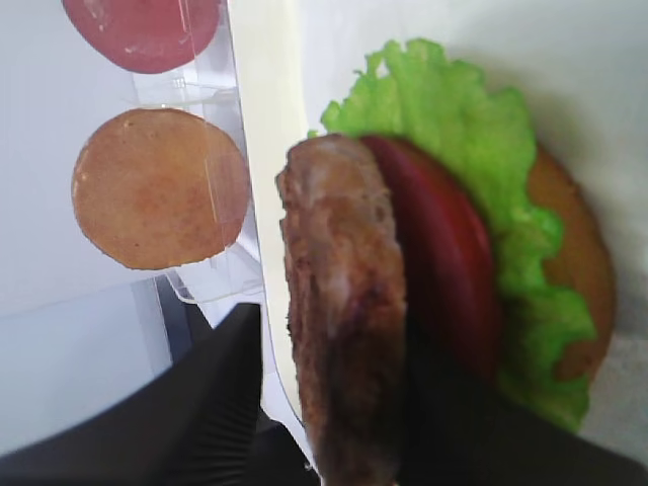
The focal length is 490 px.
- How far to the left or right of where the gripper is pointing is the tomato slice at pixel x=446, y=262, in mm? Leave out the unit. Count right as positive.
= 25
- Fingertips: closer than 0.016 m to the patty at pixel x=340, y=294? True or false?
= false
